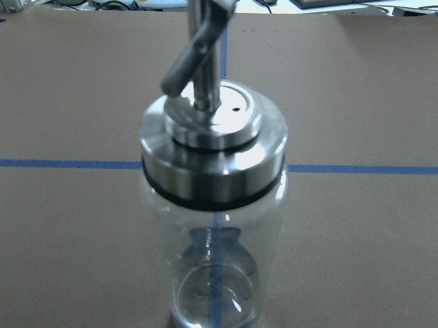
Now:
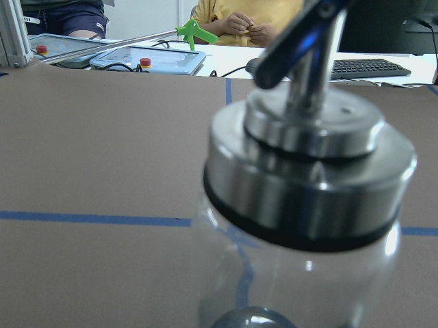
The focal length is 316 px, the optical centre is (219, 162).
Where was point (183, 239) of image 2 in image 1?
hidden
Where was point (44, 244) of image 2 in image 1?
[55, 187]
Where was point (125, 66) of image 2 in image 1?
[121, 3]
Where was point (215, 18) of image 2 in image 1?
out of view
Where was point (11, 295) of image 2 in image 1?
[32, 229]
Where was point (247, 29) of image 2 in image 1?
out of view
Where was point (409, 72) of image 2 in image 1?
out of view
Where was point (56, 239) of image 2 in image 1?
[65, 183]
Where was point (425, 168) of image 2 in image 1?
[411, 107]
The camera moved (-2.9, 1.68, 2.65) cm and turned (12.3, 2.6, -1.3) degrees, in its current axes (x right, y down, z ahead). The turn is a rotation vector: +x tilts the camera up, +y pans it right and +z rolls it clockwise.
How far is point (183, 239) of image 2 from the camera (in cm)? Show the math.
Match in image 1: hidden, so can't triangulate
Depth ≈ 26.6 cm
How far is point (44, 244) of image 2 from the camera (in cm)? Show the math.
Match in image 1: (55, 187)
Lens distortion: small
Without the rotation = (55, 187) rotated by (-12.3, -2.6, 1.3) degrees = (28, 255)
Shift in x = 28 − 44 = -16 px
Pixels from centre = 28 − 219 = -191 px
Depth = (focal length × move right − pixels from centre × move ahead) ÷ shift = (316 × (-2.9) − (-191) × 2.65) ÷ (-16) = (-916.4 − (-506.15)) ÷ (-16) = -410.25 ÷ (-16) = 25.6 cm
